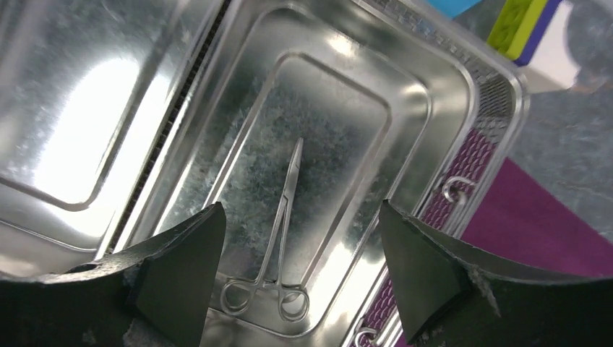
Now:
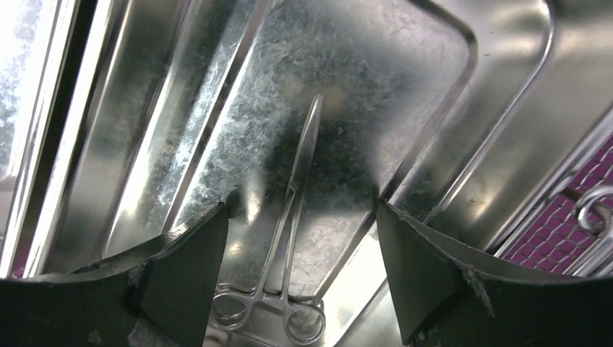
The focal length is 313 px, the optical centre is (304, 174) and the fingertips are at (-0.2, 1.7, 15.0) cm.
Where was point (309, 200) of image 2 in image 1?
[295, 208]
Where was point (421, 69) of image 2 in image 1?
[360, 123]
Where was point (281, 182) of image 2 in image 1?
[276, 195]
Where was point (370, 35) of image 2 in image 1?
[330, 104]
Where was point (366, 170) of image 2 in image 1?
[332, 186]
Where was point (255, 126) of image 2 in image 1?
[260, 158]
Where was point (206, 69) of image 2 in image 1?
[230, 124]
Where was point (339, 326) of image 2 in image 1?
[319, 307]
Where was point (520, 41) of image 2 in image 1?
[414, 107]
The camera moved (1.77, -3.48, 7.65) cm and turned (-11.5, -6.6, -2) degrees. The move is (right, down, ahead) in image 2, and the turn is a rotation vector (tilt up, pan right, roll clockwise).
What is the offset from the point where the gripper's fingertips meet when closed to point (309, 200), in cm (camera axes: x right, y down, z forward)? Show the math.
Same point in image 1: (295, 208)
Lens distortion: small
With the camera's turn undone = (295, 208) rotated by (11.5, 6.6, 2) degrees = (331, 145)
Shift in y = 145 - 200 = -55 px
Pixels from centre = 145 - 174 = -29 px
Depth = (focal length × move down - pixels from centre × move ahead) / shift = (313 × (-3.48) - (-29) × 7.65) / (-55) = (-1089.24 - (-221.85)) / (-55) = -867.39 / (-55) = 15.8 cm
Right of the camera = (x - centre x) × depth / focal length = (309 - 304) × 15.8 / 313 = 0.3 cm
Down from the camera = (y - centre y) × depth / focal length = (200 - 174) × 15.8 / 313 = 1.3 cm
Offset = (right, down, depth) - fingertips = (0.3, 1.3, 15.8) - (-0.2, 1.7, 15.0) = (0.5, -0.4, 0.8) cm
Would the fingertips close on that exact spot? maybe
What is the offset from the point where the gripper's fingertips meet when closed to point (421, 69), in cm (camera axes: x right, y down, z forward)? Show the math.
Same point in image 1: (360, 123)
Lens distortion: small, but the point shifts too little to triangulate reliably
Depth ≈ 13.7 cm
Right of the camera = (x - centre x) × depth / focal length = (421 - 304) × 13.7 / 313 = 5.1 cm
Down from the camera = (y - centre y) × depth / focal length = (69 - 174) × 13.7 / 313 = -4.6 cm
Offset = (right, down, depth) - fingertips = (5.1, -4.6, 13.7) - (-0.2, 1.7, 15.0) = (5.3, -6.3, -1.3) cm
Would the fingertips close on that exact spot? no
